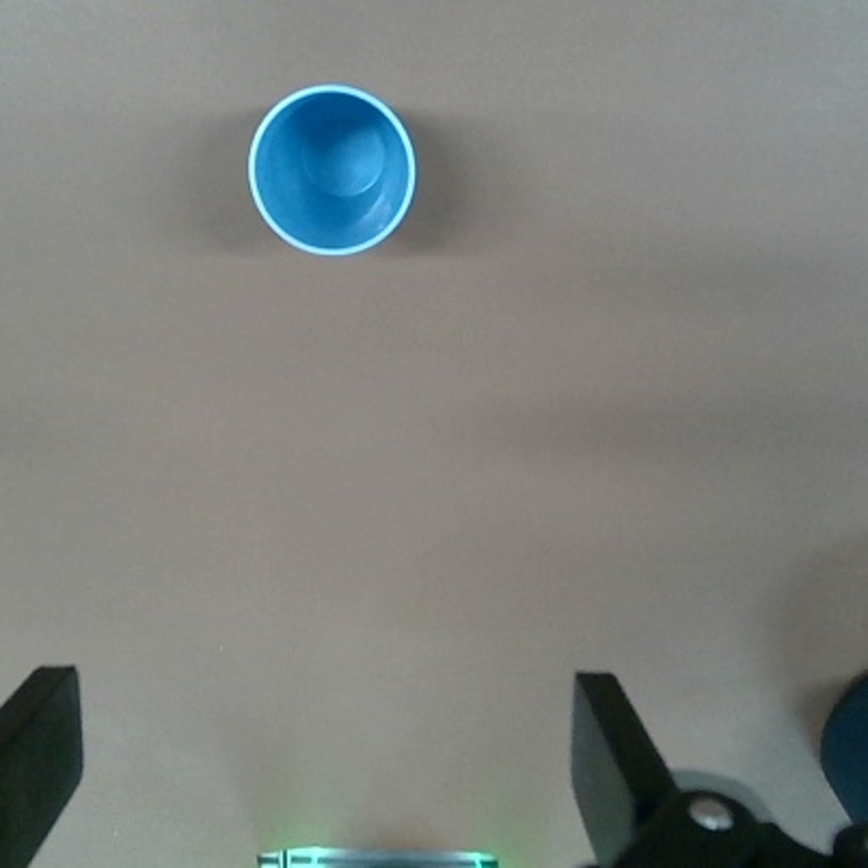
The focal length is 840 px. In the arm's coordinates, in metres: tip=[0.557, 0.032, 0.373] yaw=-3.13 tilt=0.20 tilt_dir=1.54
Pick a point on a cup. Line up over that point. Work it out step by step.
Cup: at (333, 167)
Where the gripper would land: (371, 293)
Gap right in the picture ≈ -0.021 m
Gap up in the picture ≈ 0.077 m
Picture right, in the arm's axes = (cos(yaw), sin(yaw)) = (cos(-3.13), sin(-3.13)) = (-1.000, -0.012)
Picture up, in the arm's axes = (-sin(yaw), cos(yaw)) = (0.012, -1.000)
Move = gap right × picture right + gap up × picture up = -0.021 × (-1.000, -0.012) + 0.077 × (0.012, -1.000) = (0.022, -0.077) m
New position = tip + move = (0.557, 0.032) + (0.022, -0.077) = (0.579, -0.045) m
Distance to move = √(0.022² + (-0.077)²) = 0.080 m
Lined up to begin with (within 0.02 m)? 0.080 ≥ 0.02, so no
